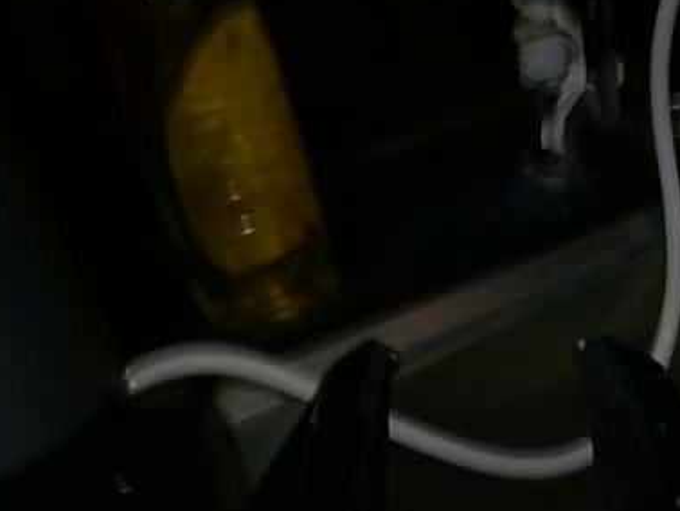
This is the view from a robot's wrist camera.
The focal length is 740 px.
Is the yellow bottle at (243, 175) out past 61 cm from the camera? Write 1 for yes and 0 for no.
0
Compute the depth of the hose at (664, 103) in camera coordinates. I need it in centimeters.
41.4 cm
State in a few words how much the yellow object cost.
Can't tell its price from a photo.
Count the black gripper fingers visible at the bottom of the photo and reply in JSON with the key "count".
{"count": 2}
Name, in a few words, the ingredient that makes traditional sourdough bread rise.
A wild yeast starter.
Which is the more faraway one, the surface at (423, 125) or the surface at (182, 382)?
the surface at (423, 125)
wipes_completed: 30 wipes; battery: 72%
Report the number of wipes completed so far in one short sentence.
30 wipes have been completed so far.
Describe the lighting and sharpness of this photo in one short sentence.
The photo is very dark and somewhat blurry.
